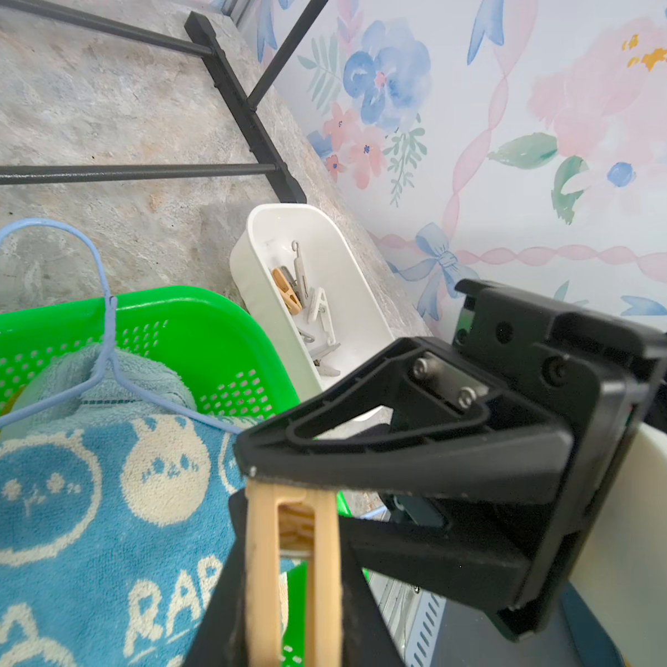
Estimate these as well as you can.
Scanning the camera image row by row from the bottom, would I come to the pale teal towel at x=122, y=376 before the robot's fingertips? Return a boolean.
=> False
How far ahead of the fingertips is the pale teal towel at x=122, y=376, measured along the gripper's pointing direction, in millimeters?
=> 113 mm
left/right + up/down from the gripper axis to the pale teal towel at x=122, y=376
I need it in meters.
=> 0.099 m to the left, 0.022 m down
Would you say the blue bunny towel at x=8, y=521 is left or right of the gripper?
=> Left
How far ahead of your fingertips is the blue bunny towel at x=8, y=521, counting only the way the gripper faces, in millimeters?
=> 39 mm
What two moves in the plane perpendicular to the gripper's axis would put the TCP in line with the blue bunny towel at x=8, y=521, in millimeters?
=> 116 mm to the left, 39 mm down
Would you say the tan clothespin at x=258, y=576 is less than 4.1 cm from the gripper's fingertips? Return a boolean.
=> True
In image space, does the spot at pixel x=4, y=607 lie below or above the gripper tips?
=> Below
